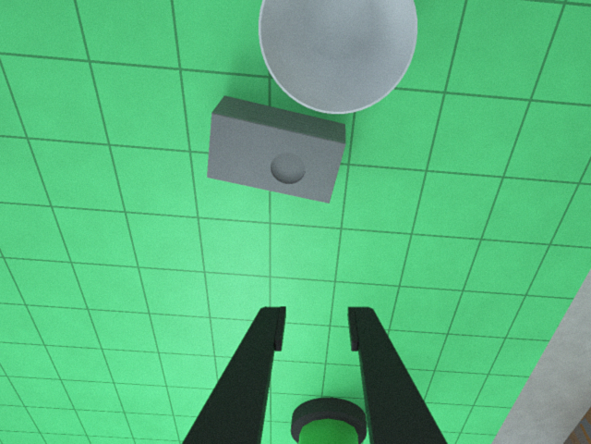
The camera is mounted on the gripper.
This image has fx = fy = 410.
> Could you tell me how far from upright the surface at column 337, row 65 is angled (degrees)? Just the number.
36
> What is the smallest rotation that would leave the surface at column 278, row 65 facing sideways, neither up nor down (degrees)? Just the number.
18
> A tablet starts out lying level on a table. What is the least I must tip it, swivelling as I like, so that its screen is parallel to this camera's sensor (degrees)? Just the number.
35
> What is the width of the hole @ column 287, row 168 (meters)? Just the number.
0.023
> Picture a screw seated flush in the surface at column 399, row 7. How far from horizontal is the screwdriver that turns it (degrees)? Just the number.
24
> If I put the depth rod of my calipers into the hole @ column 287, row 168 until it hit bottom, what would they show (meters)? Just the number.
0.003
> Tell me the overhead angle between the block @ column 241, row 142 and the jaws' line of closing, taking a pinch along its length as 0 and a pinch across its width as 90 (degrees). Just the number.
12
